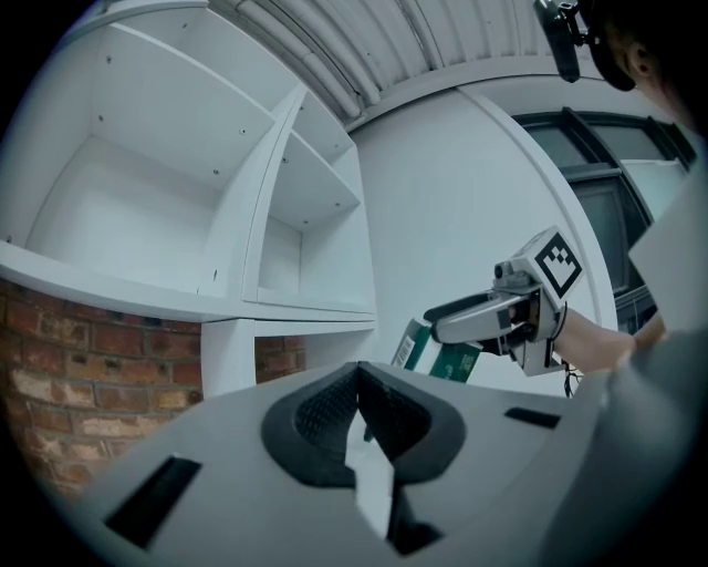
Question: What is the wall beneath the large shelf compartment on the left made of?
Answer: The wall under that shelf compartment is made of reddish-brown brick.

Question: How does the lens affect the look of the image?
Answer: The wide fisheye lens makes straight edges look curved and leaves the corners dark.

Question: Which is the far one, the spot at pixel x=445, y=169 or the spot at pixel x=438, y=370?
Answer: the spot at pixel x=445, y=169

Question: the pack at x=443, y=358 vs the spot at pixel x=429, y=133, which is further away
Answer: the spot at pixel x=429, y=133

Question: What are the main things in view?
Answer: In view are white shelves, a brick wall, a green and white pack, a hand-held gripper with a black and white marker, part of a person, dark-framed windows and the camera's own gripper.

